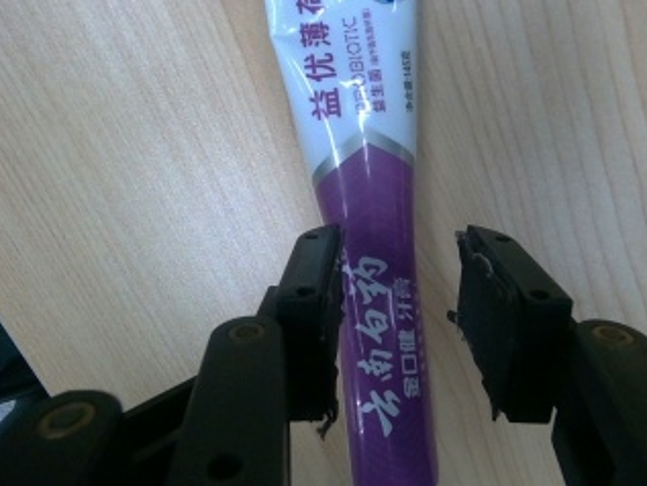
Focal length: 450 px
At which pixel can you see a tube, and how far away, in cm?
Answer: (360, 129), 11.8 cm
